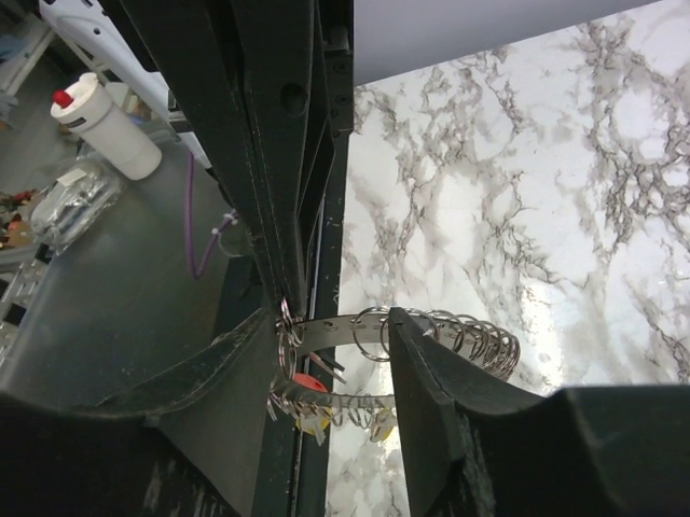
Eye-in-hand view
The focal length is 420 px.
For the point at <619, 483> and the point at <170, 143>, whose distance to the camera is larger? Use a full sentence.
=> Of the point at <619, 483> and the point at <170, 143>, the one with the larger depth is the point at <170, 143>.
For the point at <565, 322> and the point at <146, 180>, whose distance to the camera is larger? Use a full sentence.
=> Of the point at <565, 322> and the point at <146, 180>, the one with the larger depth is the point at <146, 180>.
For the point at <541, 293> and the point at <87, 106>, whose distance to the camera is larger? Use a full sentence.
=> Of the point at <541, 293> and the point at <87, 106>, the one with the larger depth is the point at <87, 106>.
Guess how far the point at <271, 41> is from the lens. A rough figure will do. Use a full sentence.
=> The point at <271, 41> is at a depth of 11 cm.
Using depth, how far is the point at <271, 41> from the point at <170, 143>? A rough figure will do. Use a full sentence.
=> The point at <271, 41> and the point at <170, 143> are 76 cm apart.
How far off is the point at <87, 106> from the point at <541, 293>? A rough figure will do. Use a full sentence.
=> The point at <541, 293> and the point at <87, 106> are 68 cm apart.
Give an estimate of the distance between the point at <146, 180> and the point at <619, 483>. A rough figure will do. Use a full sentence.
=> The real-world distance between the point at <146, 180> and the point at <619, 483> is approximately 83 cm.
